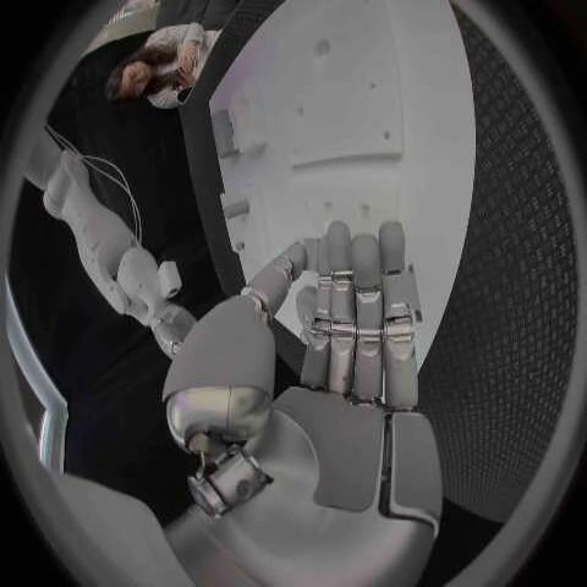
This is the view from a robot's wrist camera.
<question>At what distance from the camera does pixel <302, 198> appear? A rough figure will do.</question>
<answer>Around 6 inches.</answer>
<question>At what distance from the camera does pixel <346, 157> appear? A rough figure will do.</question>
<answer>Around 4 inches.</answer>
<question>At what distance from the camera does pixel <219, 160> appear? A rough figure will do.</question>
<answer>Around 10 inches.</answer>
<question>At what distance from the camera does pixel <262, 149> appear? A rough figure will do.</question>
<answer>Around 7 inches.</answer>
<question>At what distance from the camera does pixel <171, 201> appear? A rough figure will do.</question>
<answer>Around 23 inches.</answer>
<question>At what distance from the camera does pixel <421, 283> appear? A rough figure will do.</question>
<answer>Around 4 inches.</answer>
